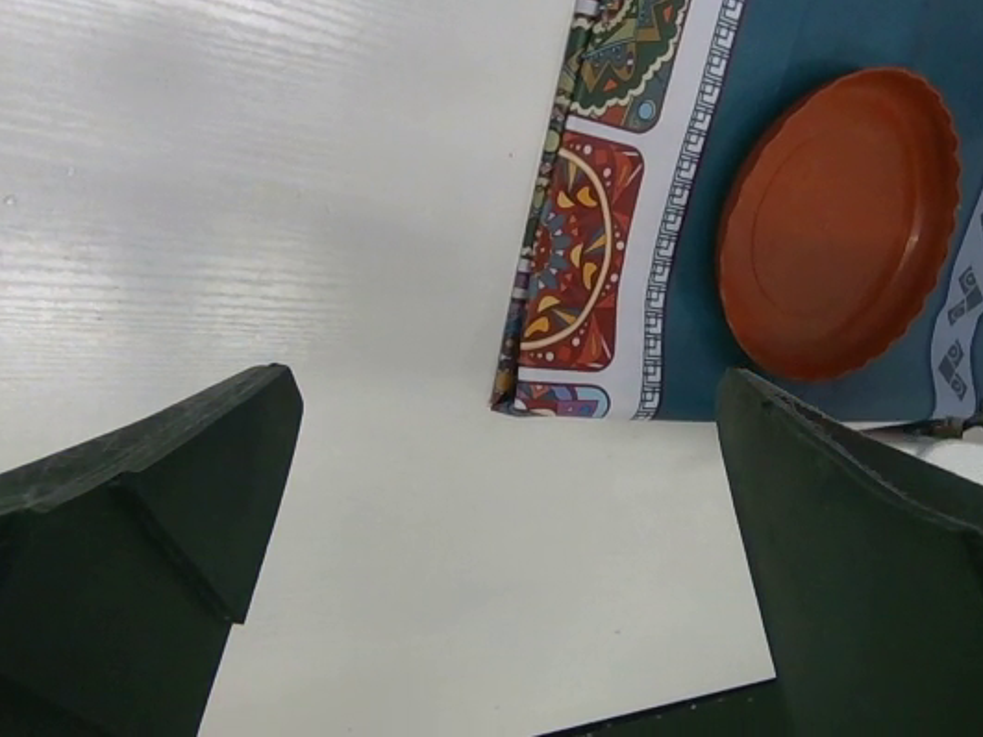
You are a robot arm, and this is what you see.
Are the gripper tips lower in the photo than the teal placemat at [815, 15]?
Yes.
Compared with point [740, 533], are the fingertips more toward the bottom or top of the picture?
Top.
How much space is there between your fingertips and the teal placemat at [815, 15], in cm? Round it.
30 centimetres.
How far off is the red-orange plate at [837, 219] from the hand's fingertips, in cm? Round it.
32 centimetres.
